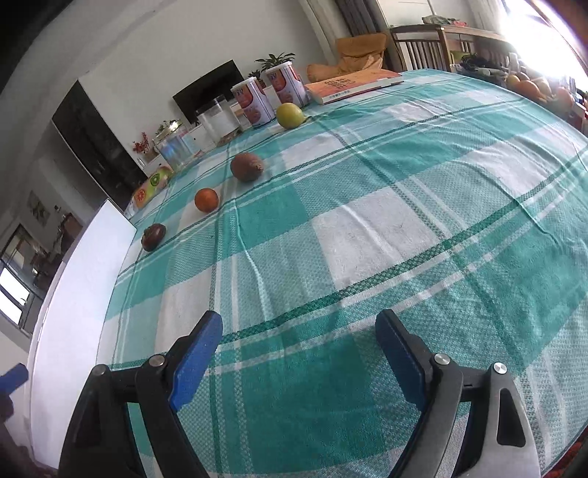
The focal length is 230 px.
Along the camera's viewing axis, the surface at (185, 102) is 207.8 cm out.
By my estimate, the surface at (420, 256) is 12.9 cm from the camera.
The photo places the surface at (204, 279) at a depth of 19.8 cm.
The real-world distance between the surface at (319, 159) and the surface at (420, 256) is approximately 17.4 cm.
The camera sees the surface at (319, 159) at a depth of 25.0 cm.
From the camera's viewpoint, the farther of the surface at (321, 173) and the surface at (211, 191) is the surface at (211, 191).
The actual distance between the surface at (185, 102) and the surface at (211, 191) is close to 283.0 cm.
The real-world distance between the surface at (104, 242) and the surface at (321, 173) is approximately 38.9 cm.
